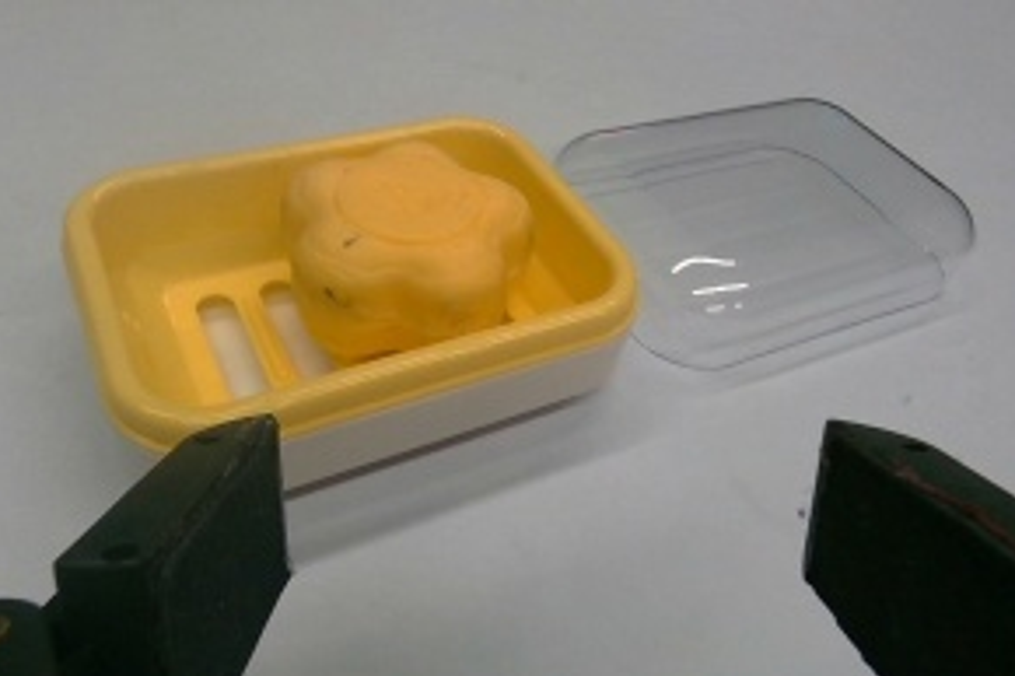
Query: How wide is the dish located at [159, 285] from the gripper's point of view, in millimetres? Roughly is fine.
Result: 127
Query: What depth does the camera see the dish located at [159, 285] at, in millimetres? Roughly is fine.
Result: 205
